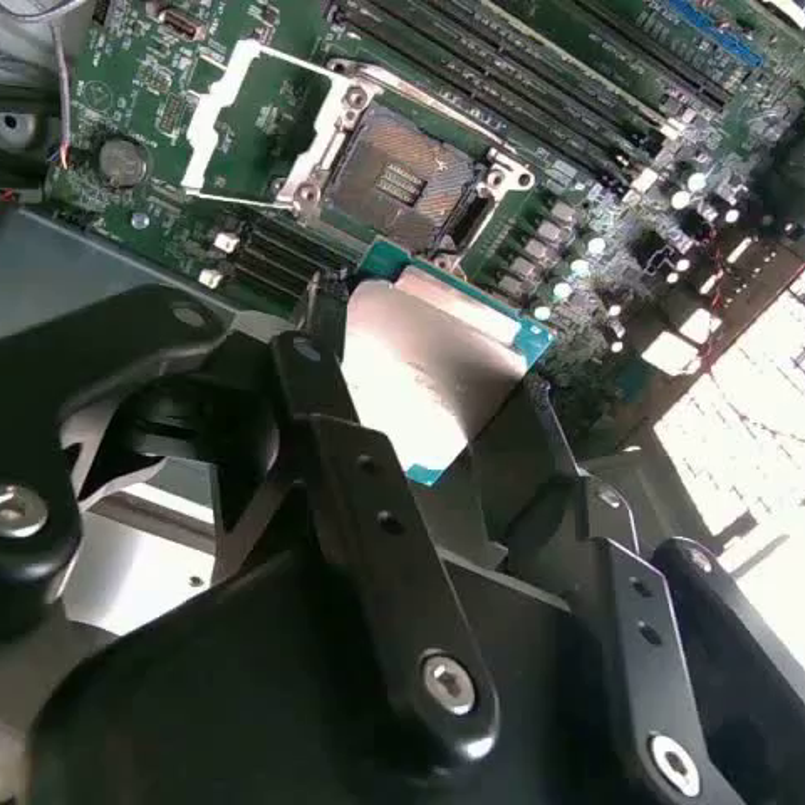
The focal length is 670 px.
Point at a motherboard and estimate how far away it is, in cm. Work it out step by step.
Position in the image: (554, 151)
Opposite edges: (49, 192), (748, 192)
Size in the image = 748 - 49 = 699 px
Real size ≈ 31.9 cm
Distance from the camera = focal length * real size / size in the image = 670 * 31.9 / 699 = 30.6 cm
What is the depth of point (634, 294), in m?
0.328
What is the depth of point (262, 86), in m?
0.277
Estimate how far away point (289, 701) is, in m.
0.062
